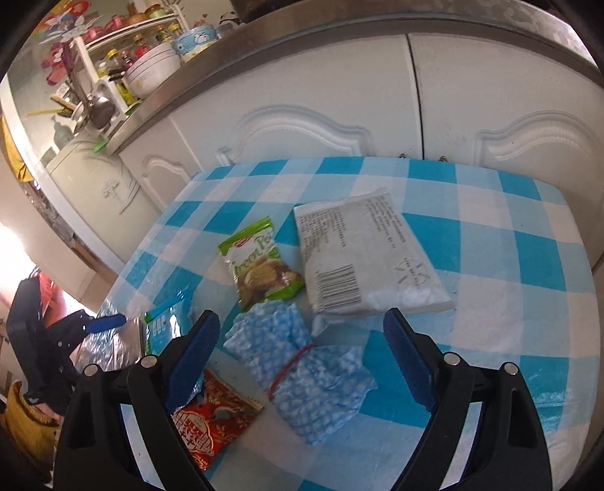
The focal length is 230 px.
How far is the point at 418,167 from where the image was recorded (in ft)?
0.76

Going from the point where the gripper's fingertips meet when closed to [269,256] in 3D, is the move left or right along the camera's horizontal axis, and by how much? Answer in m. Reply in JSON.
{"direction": "left", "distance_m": 0.029}

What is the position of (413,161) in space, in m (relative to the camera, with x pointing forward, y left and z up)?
(0.240, -0.131, 0.106)

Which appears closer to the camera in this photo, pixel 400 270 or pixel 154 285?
pixel 400 270

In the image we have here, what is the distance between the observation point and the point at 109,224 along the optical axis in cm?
61.5

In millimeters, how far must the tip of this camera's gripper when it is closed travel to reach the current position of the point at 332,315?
16

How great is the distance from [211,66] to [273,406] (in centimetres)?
36.6

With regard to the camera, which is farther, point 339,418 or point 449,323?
point 449,323

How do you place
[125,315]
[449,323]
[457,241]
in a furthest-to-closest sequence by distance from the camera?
[125,315] > [457,241] > [449,323]

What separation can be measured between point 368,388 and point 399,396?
0.04 m

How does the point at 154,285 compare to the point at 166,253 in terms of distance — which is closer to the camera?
the point at 154,285

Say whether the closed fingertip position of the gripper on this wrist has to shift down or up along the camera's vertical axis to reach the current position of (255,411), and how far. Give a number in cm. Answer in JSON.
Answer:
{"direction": "down", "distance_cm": 6.9}

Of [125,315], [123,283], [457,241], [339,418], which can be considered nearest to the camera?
[339,418]

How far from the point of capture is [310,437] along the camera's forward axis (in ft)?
0.31

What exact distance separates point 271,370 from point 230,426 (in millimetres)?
58

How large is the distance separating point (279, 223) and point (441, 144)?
0.21m

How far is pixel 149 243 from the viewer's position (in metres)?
0.31

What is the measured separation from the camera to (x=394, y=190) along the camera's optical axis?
219mm

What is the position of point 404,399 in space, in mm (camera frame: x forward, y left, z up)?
(108, -60, -88)

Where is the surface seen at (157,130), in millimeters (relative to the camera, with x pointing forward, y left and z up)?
(385, 321, 261)

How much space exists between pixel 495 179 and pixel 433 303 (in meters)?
0.18

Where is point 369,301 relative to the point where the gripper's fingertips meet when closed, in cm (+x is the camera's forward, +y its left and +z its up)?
(0.2, -3.8, 0.7)

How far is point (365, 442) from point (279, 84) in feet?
1.17

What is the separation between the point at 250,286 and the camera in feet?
0.57

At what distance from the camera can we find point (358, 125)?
25.0cm

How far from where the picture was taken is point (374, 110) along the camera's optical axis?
226 millimetres

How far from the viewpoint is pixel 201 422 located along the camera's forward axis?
112 millimetres
